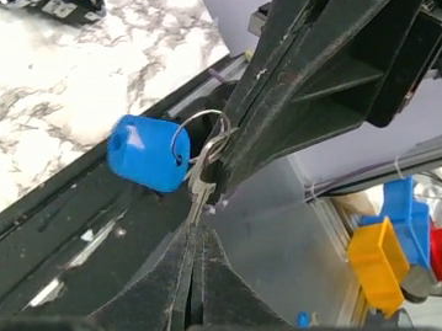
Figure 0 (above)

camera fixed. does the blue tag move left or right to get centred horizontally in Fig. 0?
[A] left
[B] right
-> [B] right
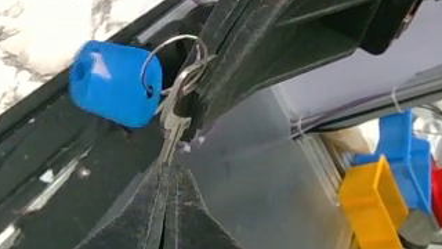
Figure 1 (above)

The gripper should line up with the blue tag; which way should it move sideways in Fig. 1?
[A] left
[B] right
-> [A] left
